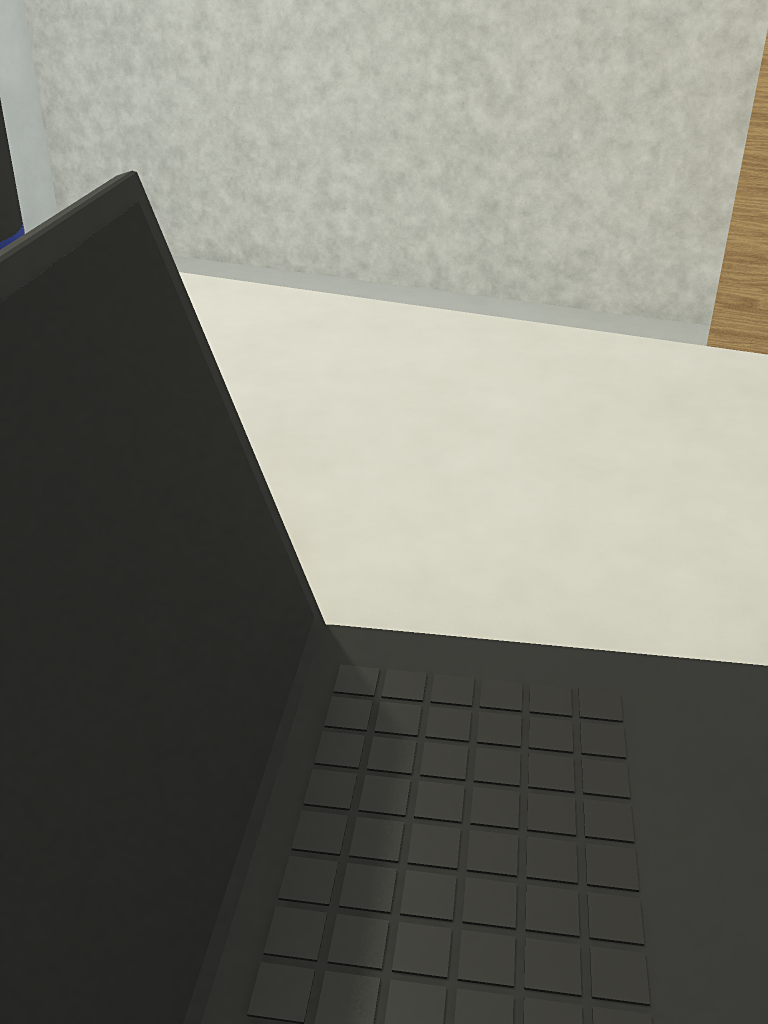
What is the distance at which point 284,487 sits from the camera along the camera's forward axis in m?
0.545

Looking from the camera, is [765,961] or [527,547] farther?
[527,547]

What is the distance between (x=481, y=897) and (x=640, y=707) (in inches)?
4.35

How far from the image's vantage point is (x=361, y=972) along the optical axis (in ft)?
0.939

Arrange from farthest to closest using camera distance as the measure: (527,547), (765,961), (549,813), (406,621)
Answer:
(527,547) > (406,621) > (549,813) > (765,961)

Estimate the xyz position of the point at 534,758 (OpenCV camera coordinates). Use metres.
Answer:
(0.054, 0.089, 0.357)

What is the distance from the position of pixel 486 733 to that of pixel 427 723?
2.2 centimetres

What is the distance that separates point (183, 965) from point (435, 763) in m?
0.117

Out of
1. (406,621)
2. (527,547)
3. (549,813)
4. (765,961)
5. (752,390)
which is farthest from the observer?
(752,390)

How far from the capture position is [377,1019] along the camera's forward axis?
0.274m

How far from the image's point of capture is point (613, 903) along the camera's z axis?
30.5 centimetres

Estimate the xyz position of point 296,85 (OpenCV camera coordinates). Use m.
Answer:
(-0.307, -1.495, 3.468)

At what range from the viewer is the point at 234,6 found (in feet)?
11.179

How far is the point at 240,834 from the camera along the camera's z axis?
0.314 metres

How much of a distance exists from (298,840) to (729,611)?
0.771ft

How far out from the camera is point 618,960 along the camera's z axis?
0.289 metres

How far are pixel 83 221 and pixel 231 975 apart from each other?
22.5cm

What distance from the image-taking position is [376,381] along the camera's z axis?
66.6 centimetres

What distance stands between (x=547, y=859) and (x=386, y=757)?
0.068 meters

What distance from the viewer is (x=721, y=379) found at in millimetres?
675

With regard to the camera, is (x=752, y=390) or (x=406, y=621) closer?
(x=406, y=621)

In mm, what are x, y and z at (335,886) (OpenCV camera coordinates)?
(-15, 118, 311)

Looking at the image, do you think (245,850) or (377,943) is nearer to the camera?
(377,943)
